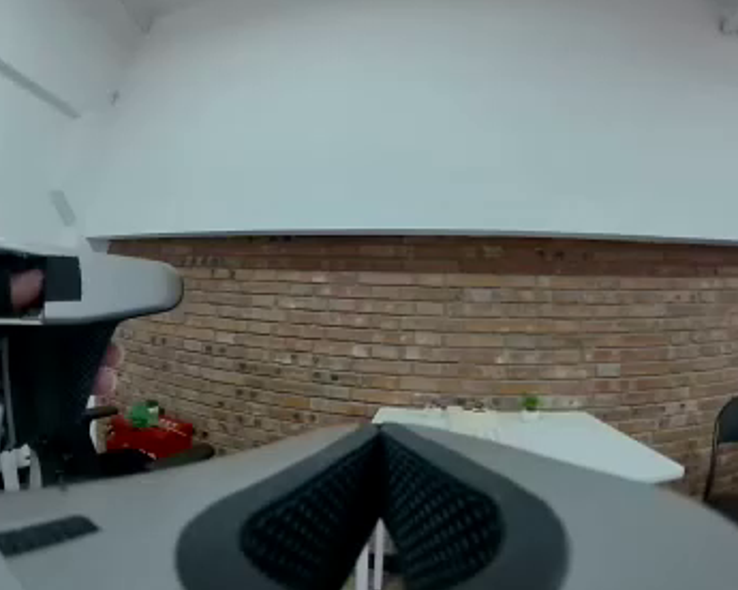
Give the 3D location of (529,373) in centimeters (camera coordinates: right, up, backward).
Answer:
(59.8, -30.2, -112.9)

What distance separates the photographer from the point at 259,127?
1314 millimetres

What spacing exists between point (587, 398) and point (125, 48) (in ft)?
11.007

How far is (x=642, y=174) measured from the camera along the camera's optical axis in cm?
96.8

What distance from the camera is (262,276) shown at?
1.390m

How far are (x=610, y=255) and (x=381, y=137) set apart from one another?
1.040 metres

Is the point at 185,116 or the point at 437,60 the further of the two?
the point at 185,116

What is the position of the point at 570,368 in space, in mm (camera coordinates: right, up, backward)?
(756, -292, -1097)

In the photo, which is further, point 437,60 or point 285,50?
point 285,50

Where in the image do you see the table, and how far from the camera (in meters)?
[552,443], 0.802 meters

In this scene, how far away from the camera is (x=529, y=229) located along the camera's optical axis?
41.26 inches

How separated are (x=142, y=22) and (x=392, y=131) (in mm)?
2273

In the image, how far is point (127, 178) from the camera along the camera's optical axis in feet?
4.821

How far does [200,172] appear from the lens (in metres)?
1.356

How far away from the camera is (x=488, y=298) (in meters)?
1.188

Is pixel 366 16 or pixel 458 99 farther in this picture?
pixel 366 16

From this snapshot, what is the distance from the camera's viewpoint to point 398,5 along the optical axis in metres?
1.247

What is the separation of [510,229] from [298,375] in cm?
99.6
